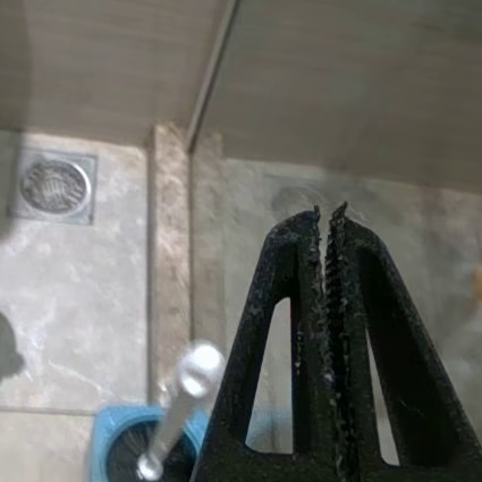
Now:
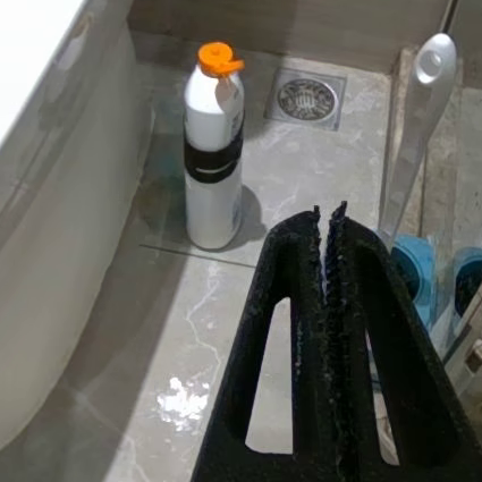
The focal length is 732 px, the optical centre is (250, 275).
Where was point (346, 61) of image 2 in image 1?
[95, 136]
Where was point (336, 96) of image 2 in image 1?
[87, 180]
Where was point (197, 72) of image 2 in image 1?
out of view
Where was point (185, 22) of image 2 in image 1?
out of view
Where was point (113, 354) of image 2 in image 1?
out of view
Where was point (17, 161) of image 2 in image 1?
out of view
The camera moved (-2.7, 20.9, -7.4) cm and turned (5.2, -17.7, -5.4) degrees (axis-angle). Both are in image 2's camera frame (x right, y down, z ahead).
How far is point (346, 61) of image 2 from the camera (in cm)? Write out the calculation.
Match in image 1: (95, 136)
Lens distortion: small
With the camera's turn undone = (95, 136) rotated by (-5.2, 17.7, 5.4) degrees = (334, 203)
Parallax in y = 203 - 61 = 142 px
Pixels from centre = 203 - 275 = -72 px
Depth = (focal length × move down - pixels from centre × move ahead) / parallax = (732 × 20.9 - (-72) × (-7.4)) / 142 = (15298.8 - 532.8) / 142 = 14766 / 142 = 104.0 cm
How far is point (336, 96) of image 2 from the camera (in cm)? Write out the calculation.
Match in image 1: (87, 180)
Lens distortion: small
With the camera's turn undone = (87, 180) rotated by (-5.2, 17.7, 5.4) degrees = (322, 245)
Parallax in y = 245 - 96 = 149 px
Pixels from centre = 245 - 275 = -30 px
Depth = (focal length × move down - pixels from centre × move ahead) / parallax = (732 × 20.9 - (-30) × (-7.4)) / 149 = (15298.8 - 222) / 149 = 15076.8 / 149 = 101.2 cm
